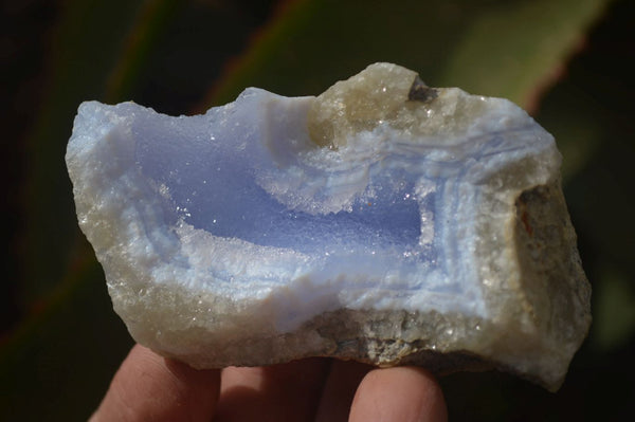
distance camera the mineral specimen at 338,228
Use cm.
17.7

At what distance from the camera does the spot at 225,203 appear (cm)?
18.0

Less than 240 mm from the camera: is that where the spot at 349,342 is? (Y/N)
Y

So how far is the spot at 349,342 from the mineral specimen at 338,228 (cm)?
2.0

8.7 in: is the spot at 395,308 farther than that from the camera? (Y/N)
N

